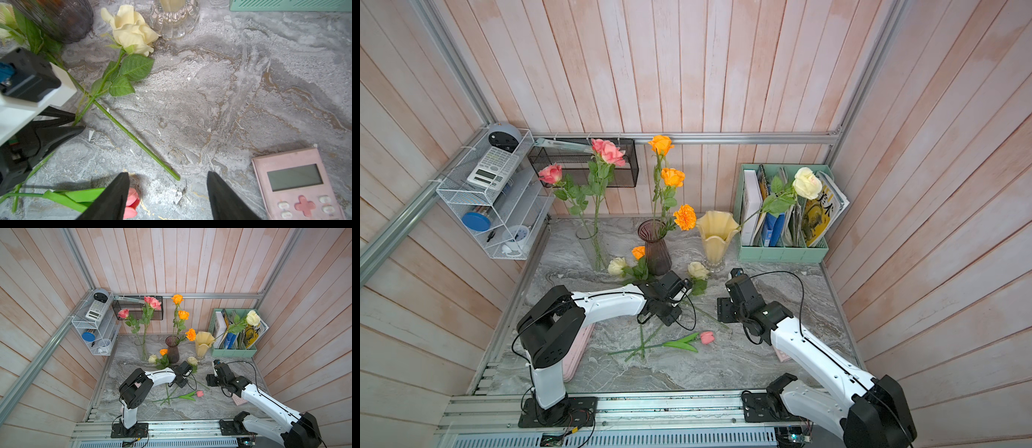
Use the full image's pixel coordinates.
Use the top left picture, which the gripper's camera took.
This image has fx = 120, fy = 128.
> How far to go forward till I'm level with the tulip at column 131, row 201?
Looks like 34 millimeters.
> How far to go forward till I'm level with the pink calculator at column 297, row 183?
Looks like 39 millimeters.
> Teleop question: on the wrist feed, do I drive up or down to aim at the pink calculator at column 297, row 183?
Down.
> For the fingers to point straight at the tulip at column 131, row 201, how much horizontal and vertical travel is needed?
Go 52 millimeters left and 93 millimeters down.
